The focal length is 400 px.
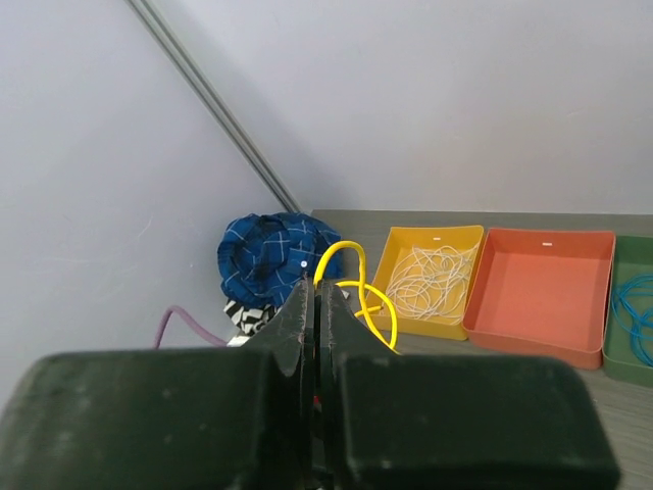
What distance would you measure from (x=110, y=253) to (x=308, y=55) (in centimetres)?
51.4

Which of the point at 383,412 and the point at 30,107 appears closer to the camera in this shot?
the point at 383,412

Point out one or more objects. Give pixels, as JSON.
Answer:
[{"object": "yellow cable", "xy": [344, 244]}]

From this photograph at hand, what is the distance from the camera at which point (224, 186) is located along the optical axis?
937 mm

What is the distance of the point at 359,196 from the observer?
954mm

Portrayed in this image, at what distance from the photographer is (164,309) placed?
2.759ft

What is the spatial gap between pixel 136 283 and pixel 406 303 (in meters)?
0.531

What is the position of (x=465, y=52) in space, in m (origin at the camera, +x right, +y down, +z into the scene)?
(0.197, -0.275, 0.568)

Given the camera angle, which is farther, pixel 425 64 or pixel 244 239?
pixel 244 239

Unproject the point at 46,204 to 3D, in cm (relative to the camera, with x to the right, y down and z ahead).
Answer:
(-47.3, -6.7, 66.4)

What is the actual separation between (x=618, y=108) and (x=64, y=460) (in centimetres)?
68.4

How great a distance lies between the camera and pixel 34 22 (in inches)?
25.06

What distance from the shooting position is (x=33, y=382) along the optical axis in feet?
0.108

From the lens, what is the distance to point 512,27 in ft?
1.689

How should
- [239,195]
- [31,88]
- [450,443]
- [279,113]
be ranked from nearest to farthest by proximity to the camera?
[450,443]
[31,88]
[279,113]
[239,195]

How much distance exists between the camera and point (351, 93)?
2.350 ft

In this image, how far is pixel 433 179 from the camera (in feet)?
2.623

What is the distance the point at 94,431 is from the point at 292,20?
729mm
